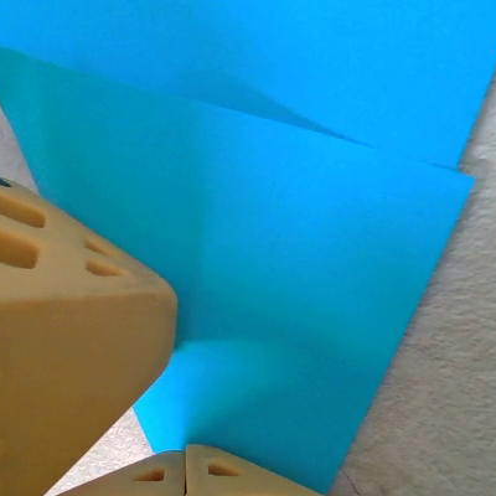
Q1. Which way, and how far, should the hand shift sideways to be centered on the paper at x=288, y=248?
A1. Right by 1.4 centimetres.

